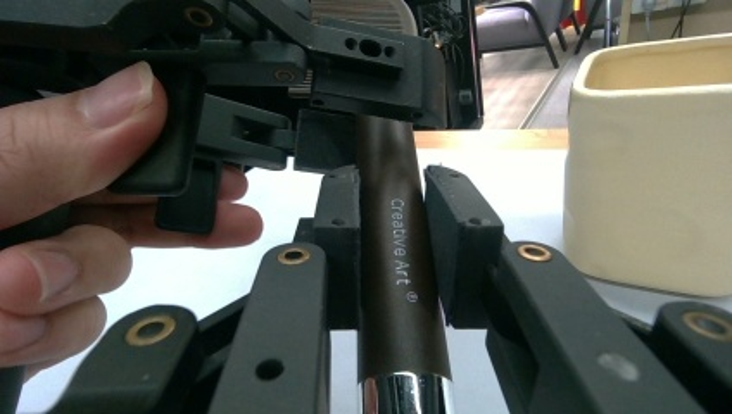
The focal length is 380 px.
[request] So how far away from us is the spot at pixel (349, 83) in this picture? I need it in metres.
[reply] From the lens, the spot at pixel (349, 83) is about 0.092 m away.
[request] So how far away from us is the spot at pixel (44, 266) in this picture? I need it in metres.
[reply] From the lens, the spot at pixel (44, 266) is about 0.088 m away.
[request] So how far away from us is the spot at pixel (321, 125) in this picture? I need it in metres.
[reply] From the lens, the spot at pixel (321, 125) is about 0.143 m away.
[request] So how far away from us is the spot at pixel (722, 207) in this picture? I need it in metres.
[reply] From the lens, the spot at pixel (722, 207) is about 0.157 m away.
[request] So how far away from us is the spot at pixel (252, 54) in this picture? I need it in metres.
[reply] From the lens, the spot at pixel (252, 54) is about 0.079 m away.
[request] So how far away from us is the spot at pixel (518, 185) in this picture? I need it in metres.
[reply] From the lens, the spot at pixel (518, 185) is about 0.318 m away.
